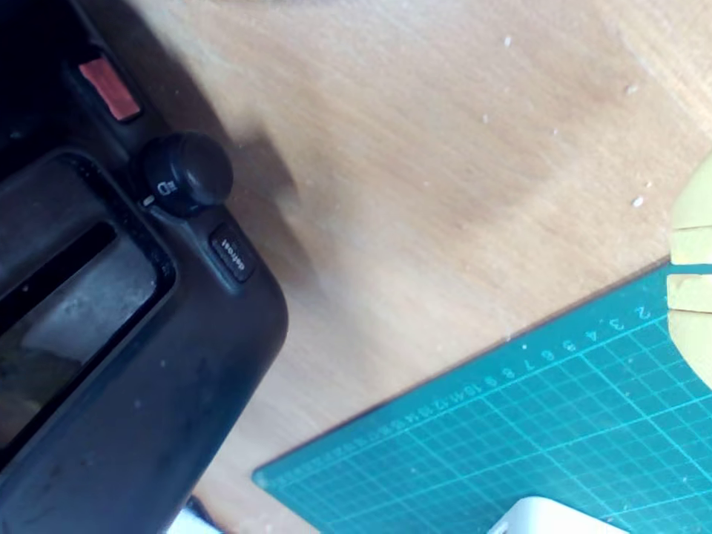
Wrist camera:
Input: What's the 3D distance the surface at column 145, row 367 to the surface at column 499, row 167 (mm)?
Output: Approx. 181 mm.
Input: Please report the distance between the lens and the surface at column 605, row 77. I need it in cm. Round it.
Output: Approx. 23 cm.
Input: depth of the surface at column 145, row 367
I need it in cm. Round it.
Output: Approx. 23 cm.
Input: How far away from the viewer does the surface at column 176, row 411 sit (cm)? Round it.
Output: Approx. 24 cm.
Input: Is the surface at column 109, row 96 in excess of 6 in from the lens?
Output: Yes.
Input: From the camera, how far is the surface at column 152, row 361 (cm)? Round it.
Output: Approx. 23 cm.
